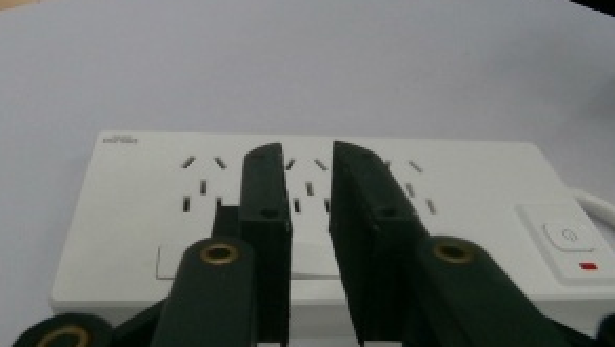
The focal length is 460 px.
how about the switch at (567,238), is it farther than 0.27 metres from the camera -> No.
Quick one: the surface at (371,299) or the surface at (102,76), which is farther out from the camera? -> surface at (102,76)
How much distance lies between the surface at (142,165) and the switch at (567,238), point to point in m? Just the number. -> 0.174
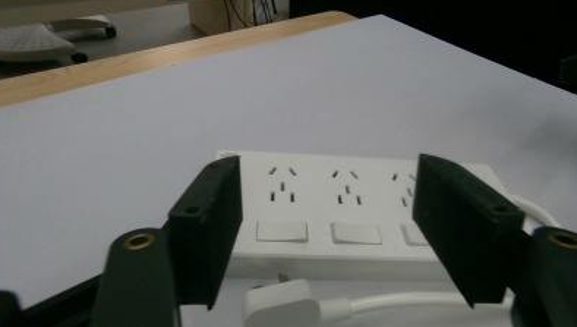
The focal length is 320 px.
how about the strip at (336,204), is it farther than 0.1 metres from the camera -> Yes.
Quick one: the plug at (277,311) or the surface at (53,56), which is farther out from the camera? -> surface at (53,56)
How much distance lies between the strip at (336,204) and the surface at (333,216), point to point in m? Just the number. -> 0.010
